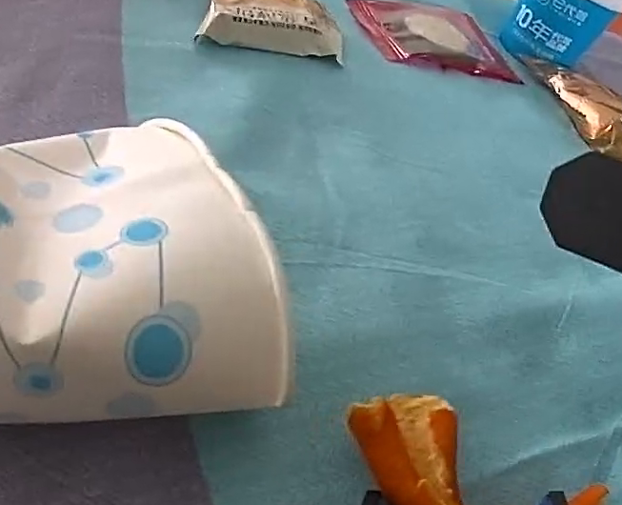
In this picture, how far from the camera is point column 399, row 67? Answer in mm. 247mm
How much distance separates the camera from point column 233, row 455? Answer in mm. 116mm
How far off is the orange peel at pixel column 449, row 487 from whoever took this picture? Answer in mm. 113mm
I'm checking: the crushed white paper cup at pixel column 77, row 301 further than 200mm from the camera? Answer yes or no. No
Please report the distance between the lens and point column 100, row 437. Answer in mm. 112mm
Depth reading at point column 576, row 390? Answer in mm. 149mm
Which is closer to where the photo was taken from, point column 328, row 372 or point column 507, row 55? Point column 328, row 372
